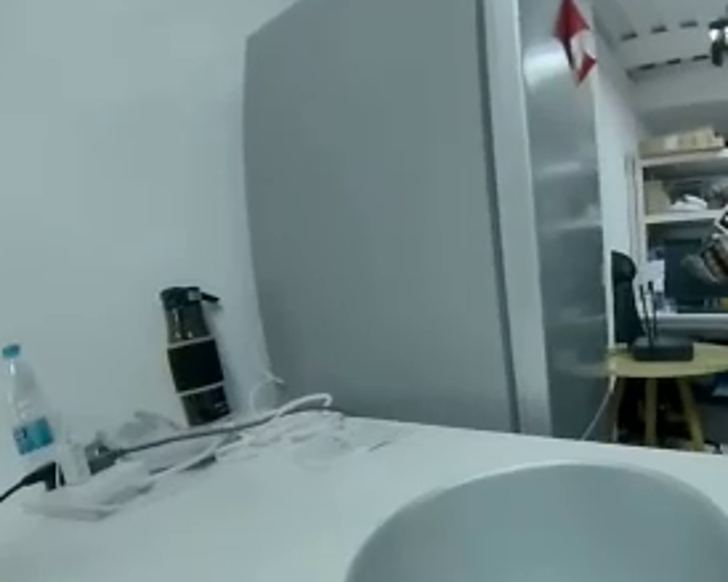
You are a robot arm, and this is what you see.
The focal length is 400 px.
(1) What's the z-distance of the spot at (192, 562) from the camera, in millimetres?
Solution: 297 millimetres
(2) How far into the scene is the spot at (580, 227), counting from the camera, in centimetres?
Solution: 65.5 centimetres
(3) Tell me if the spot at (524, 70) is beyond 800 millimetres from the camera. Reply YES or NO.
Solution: NO
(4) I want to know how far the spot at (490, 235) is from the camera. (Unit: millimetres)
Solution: 526 millimetres
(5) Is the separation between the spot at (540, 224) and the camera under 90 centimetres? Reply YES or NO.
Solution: YES
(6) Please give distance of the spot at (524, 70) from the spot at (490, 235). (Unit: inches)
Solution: 8.5 inches
